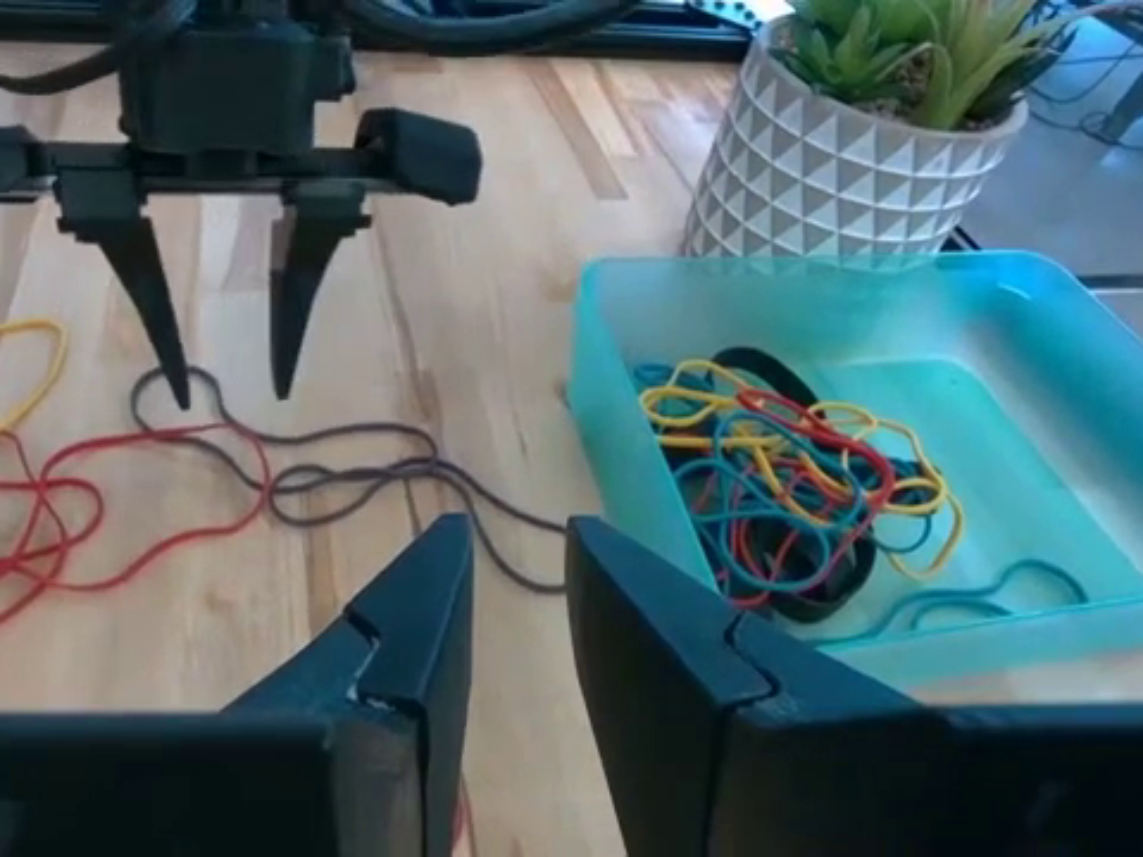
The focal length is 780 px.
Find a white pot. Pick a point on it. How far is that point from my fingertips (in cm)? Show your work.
Where the fingertips would meet: at (538, 557), depth ~ 10.9 cm
White pot: at (834, 182), depth ~ 35.3 cm
Forward = object depth - fingertip depth = 35.3 - 10.9 = 24.4 cm
Right of the fingertips ~ 15.9 cm
Down from the fingertips ~ -12.9 cm
Straight-line distance = sqrt(forward**2 + right**2 + down**2) = sqrt(24.4**2 + 15.9**2 + (-12.9)**2) = 31.9 cm
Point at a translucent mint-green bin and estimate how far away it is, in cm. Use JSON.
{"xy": [967, 341], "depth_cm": 41.9}
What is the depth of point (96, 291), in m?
0.39
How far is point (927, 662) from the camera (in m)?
0.26
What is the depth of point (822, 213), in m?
0.37
